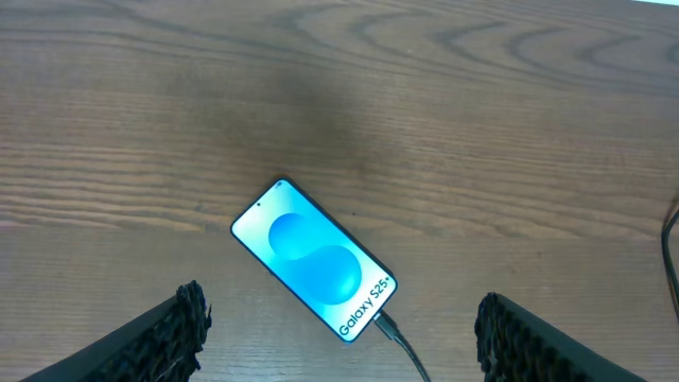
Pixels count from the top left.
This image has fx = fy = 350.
Compared with the point at x=225, y=274, is the point at x=353, y=71 farther from the camera? (Y/N) -> Y
What distance is the point at x=352, y=296 from the camera at? Answer in cm. Answer in a sentence. -> Relative to the camera, the point at x=352, y=296 sits at a depth of 32.1 centimetres.
What's the depth to the point at x=232, y=127? Answer in cm. Tell me briefly. -> The depth at the point at x=232, y=127 is 36.2 centimetres.
